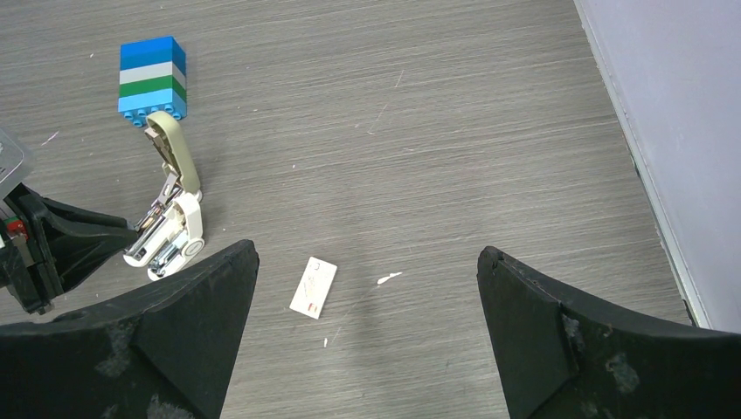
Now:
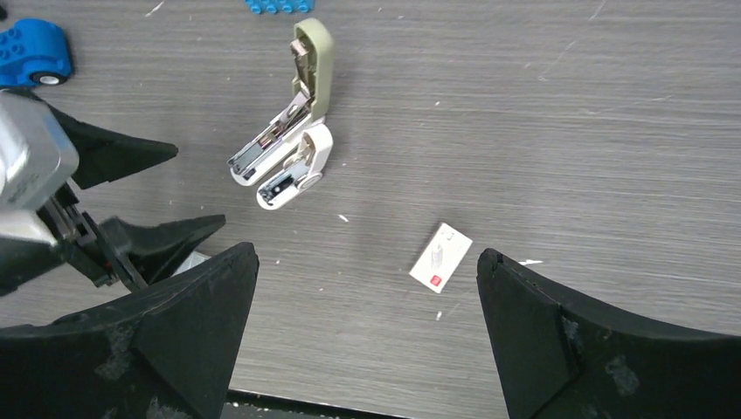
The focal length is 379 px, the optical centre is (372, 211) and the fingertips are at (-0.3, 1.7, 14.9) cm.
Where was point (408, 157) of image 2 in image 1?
[276, 212]
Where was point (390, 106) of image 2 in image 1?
[256, 175]
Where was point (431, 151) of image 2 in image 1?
[294, 203]
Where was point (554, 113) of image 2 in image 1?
[384, 155]
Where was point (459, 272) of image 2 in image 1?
[332, 298]
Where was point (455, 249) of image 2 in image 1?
[323, 276]
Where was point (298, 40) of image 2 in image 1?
[150, 128]
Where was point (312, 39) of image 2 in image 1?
[160, 124]
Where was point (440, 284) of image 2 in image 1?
[317, 310]
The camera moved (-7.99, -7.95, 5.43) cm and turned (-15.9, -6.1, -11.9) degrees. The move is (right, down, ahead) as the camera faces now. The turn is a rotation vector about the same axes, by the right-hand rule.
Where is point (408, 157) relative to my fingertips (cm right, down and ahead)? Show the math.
Same point in image 1: (276, 212)
Lens distortion: small
Corrected for the turn = (276, 212) rotated by (15.9, 6.1, 11.9) degrees = (328, 89)
Disparity in x = 328 - 408 = -80 px
Pixels from centre = 328 - 372 = -44 px
Depth = (focal length × move right - pixels from centre × move ahead) / disparity = (379 × (-7.99) - (-44) × 5.43) / (-80) = (-3028.21 - (-238.92)) / (-80) = -2789.29 / (-80) = 34.9 cm
Right of the camera = (x - centre x) × depth / focal length = (408 - 372) × 34.9 / 379 = 3.3 cm
Down from the camera = (y - centre y) × depth / focal length = (157 - 211) × 34.9 / 379 = -5.0 cm
Offset = (right, down, depth) - fingertips = (3.3, -5.0, 34.9) - (-0.3, 1.7, 14.9) = (3.6, -6.7, 20.0) cm
Between the fingers? no
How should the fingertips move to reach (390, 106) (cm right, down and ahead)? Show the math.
Same point in image 1: (256, 175)
Lens distortion: small
Corrected for the turn = (256, 175) rotated by (15.9, 6.1, 11.9) degrees = (313, 45)
Disparity in x = 313 - 390 = -77 px
Pixels from centre = 313 - 372 = -59 px
Depth = (focal length × move right - pixels from centre × move ahead) / disparity = (379 × (-7.99) - (-59) × 5.43) / (-77) = (-3028.21 - (-320.37)) / (-77) = -2707.84 / (-77) = 35.2 cm
Right of the camera = (x - centre x) × depth / focal length = (390 - 372) × 35.2 / 379 = 1.7 cm
Down from the camera = (y - centre y) × depth / focal length = (106 - 211) × 35.2 / 379 = -9.8 cm
Offset = (right, down, depth) - fingertips = (1.7, -9.8, 35.2) - (-0.3, 1.7, 14.9) = (2.0, -11.5, 20.3) cm
Between the fingers? no
